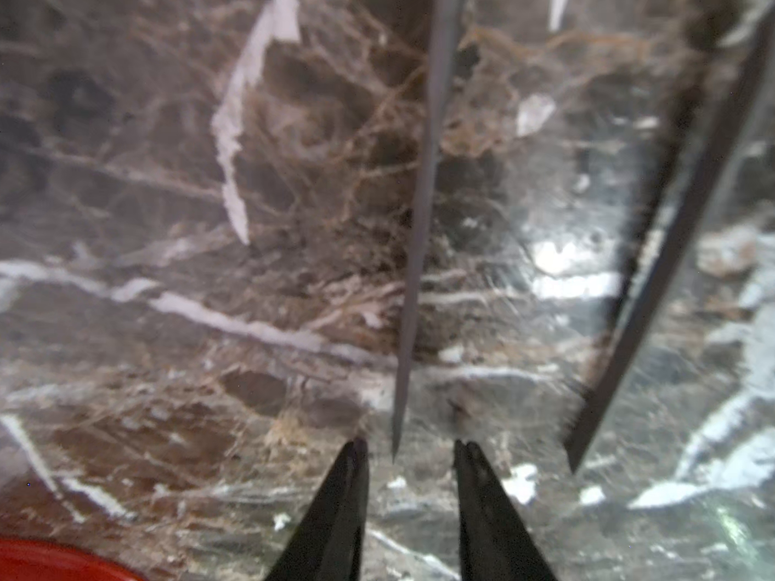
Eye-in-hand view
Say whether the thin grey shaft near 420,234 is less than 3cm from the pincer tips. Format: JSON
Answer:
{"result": false}
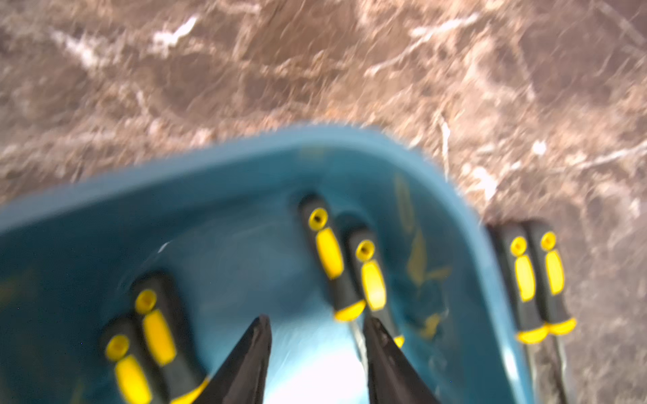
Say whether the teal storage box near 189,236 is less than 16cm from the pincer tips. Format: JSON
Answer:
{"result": true}
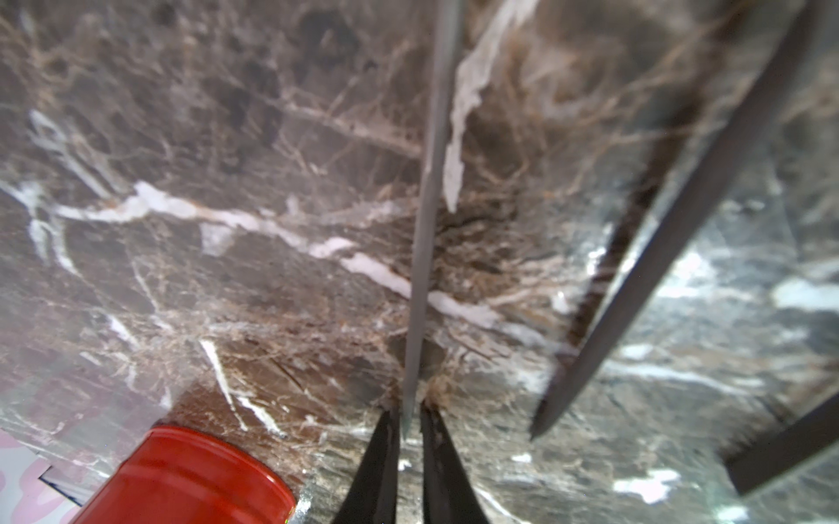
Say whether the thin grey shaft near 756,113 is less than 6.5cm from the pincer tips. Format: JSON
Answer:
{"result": false}
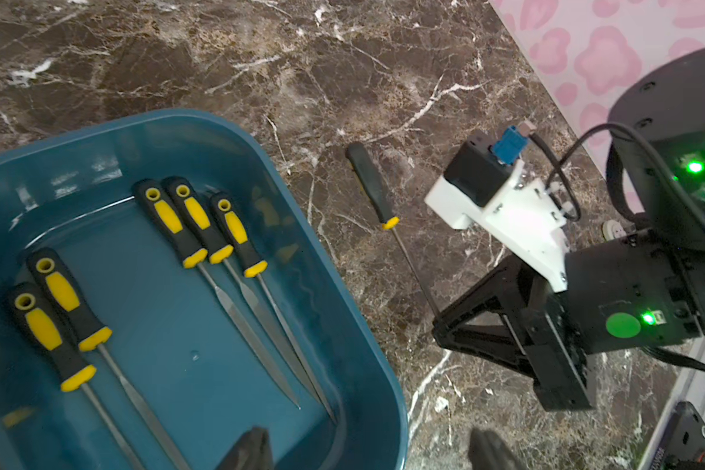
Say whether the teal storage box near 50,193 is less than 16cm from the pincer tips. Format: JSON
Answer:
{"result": false}
